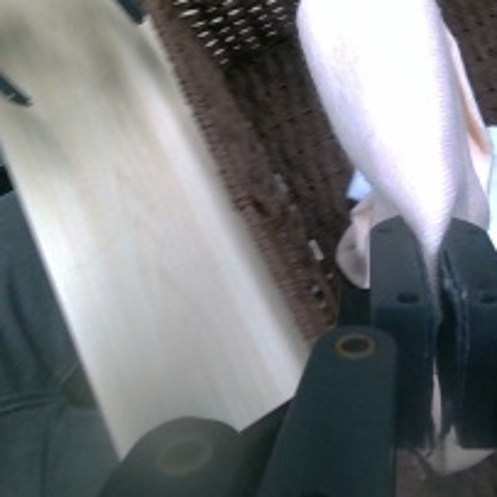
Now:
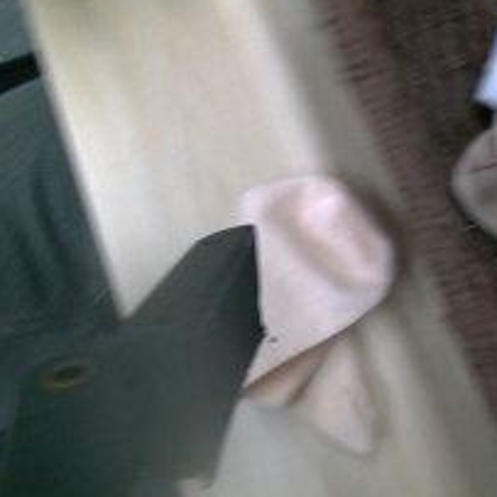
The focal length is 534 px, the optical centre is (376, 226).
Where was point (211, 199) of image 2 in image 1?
[157, 286]
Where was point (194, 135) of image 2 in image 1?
[141, 238]
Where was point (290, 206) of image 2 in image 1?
[217, 286]
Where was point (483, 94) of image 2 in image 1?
[350, 194]
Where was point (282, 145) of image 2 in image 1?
[209, 240]
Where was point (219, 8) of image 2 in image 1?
[154, 140]
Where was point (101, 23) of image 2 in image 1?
[62, 157]
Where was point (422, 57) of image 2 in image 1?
[308, 167]
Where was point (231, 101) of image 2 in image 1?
[168, 210]
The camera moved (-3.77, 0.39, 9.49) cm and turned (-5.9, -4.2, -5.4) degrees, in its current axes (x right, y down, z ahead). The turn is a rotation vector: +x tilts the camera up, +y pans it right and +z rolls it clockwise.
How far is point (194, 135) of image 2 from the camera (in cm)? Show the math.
In image 1: (141, 238)
Lens distortion: small
Without the rotation = (141, 238) rotated by (5.9, 4.2, 5.4) degrees = (188, 164)
Disparity in y = 164 - 135 = 29 px
Pixels from centre = 164 - 226 = -62 px
Depth = (focal length * move down - pixels from centre * move ahead) / disparity = (534 * 0.39 - (-62) * 9.49) / 29 = (208.26 - (-588.38)) / 29 = 796.64 / 29 = 27.5 cm
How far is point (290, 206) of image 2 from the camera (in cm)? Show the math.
In image 1: (217, 286)
Lens distortion: small
Without the rotation = (217, 286) rotated by (5.9, 4.2, 5.4) degrees = (257, 217)
Disparity in x = 257 - 290 = -33 px
Pixels from centre = 257 - 376 = -119 px
Depth = (focal length * move right - pixels from centre * move ahead) / disparity = (534 * (-3.77) - (-119) * 9.49) / (-33) = (-2013.18 - (-1129.31)) / (-33) = -883.87 / (-33) = 26.8 cm
